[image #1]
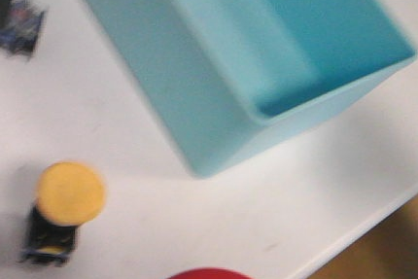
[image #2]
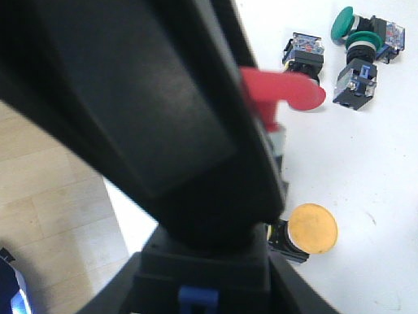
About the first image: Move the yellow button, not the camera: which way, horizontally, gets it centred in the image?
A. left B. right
B

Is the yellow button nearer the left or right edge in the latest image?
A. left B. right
B

